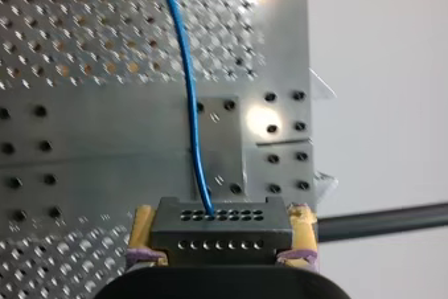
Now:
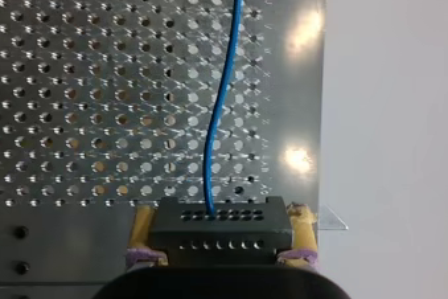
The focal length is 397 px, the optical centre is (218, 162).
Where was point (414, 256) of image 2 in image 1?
[394, 119]
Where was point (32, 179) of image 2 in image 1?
[47, 60]
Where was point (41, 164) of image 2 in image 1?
[54, 45]
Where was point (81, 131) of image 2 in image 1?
[89, 11]
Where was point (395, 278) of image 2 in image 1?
[379, 141]
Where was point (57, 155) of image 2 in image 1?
[68, 36]
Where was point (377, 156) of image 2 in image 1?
[358, 29]
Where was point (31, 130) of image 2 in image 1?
[41, 12]
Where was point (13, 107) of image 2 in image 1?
out of view
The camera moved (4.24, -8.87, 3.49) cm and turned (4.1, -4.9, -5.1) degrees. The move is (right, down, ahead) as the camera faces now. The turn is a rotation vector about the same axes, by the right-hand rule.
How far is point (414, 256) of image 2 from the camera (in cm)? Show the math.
Match in image 1: (394, 119)
Lens distortion: small
With the camera's turn undone = (394, 119) rotated by (-4.1, 4.9, 5.1) degrees = (438, 164)
Shift in y = 164 − 256 = -92 px
Pixels from centre = 164 − 162 = 2 px
Depth = (focal length × move down − pixels from centre × move ahead) ÷ shift = (397 × (-8.87) − 2 × 3.49) ÷ (-92) = (-3521.39 − 6.98) ÷ (-92) = -3528.37 ÷ (-92) = 38.4 cm
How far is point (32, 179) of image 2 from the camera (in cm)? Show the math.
Match in image 1: (47, 60)
Lens distortion: small
With the camera's turn undone = (47, 60) rotated by (-4.1, 4.9, 5.1) degrees = (96, 80)
Shift in y = 80 − 179 = -99 px
Pixels from centre = 80 − 162 = -82 px
Depth = (focal length × move down − pixels from centre × move ahead) ÷ shift = (397 × (-8.87) − (-82) × 3.49) ÷ (-99) = (-3521.39 − (-286.18)) ÷ (-99) = -3235.21 ÷ (-99) = 32.7 cm
